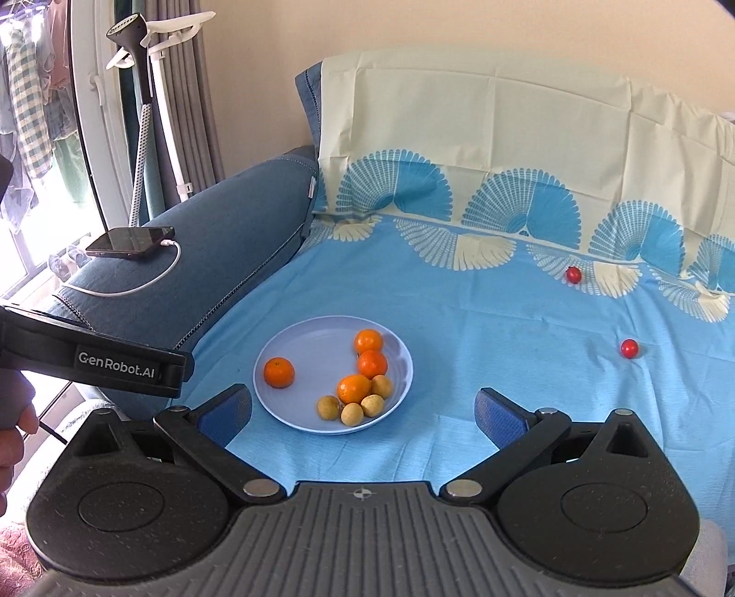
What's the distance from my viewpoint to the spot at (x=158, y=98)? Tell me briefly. Looking through the camera, the spot at (x=158, y=98) is about 0.646 m away.
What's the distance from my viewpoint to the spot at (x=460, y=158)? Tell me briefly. Looking through the camera, the spot at (x=460, y=158) is about 0.651 m away.
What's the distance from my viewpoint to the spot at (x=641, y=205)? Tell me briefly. Looking through the camera, the spot at (x=641, y=205) is about 0.545 m away.
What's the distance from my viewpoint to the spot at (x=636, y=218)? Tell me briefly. Looking through the camera, the spot at (x=636, y=218) is about 0.560 m away.
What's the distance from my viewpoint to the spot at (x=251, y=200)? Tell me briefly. Looking through the camera, the spot at (x=251, y=200) is about 0.590 m away.
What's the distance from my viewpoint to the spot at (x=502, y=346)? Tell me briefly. Looking through the camera, the spot at (x=502, y=346) is about 0.457 m away.
